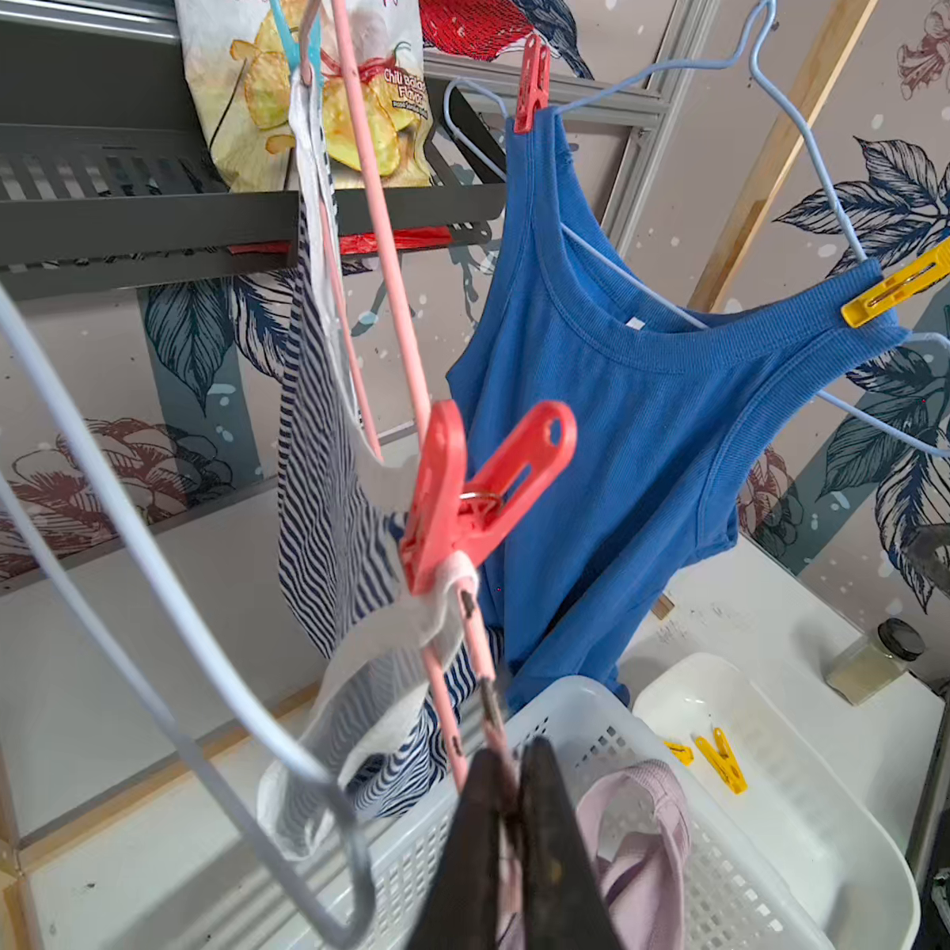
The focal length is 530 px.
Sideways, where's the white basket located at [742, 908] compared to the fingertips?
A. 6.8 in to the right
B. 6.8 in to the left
A.

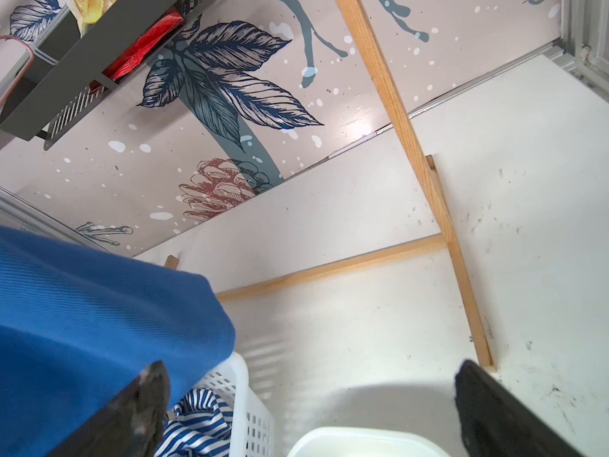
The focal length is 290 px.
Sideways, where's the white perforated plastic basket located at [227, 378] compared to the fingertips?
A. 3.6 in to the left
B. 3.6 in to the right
A.

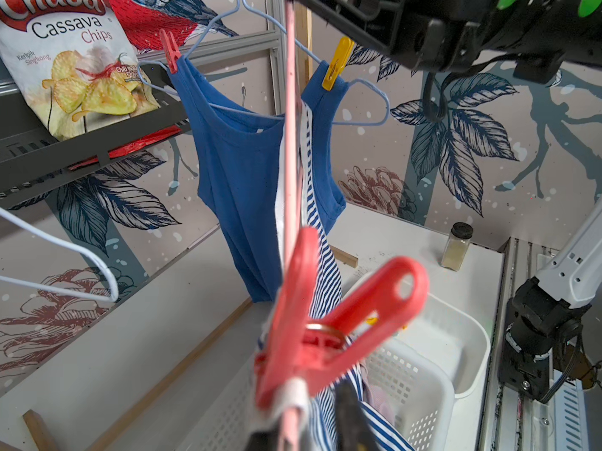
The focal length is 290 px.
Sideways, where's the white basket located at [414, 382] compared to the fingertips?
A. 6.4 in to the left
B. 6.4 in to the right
B.

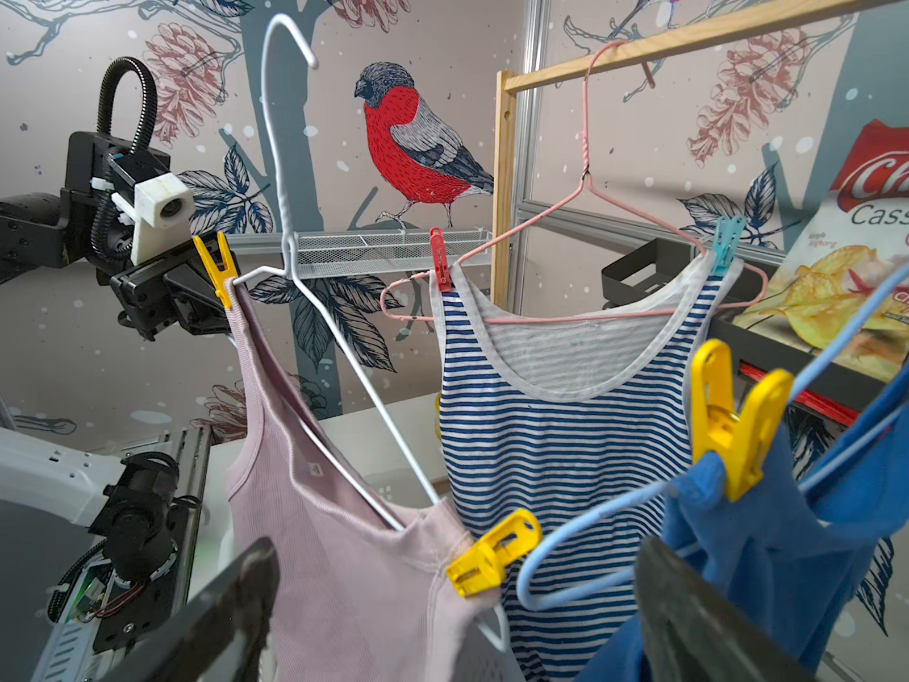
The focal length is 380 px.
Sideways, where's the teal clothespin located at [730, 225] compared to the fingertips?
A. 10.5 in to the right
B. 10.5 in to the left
A.

